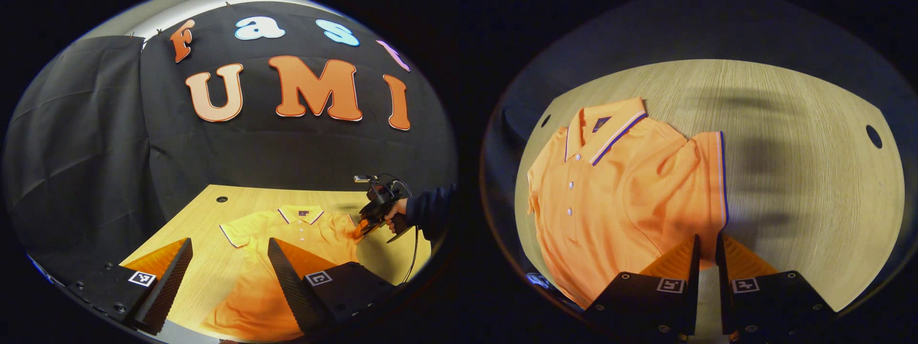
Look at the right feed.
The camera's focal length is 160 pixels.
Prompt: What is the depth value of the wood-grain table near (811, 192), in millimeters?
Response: 130

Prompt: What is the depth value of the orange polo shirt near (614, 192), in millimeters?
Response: 163

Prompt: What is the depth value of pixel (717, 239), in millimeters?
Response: 124

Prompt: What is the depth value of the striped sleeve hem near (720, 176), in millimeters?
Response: 150

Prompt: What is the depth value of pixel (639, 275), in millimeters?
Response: 66

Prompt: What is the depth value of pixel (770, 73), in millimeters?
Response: 192

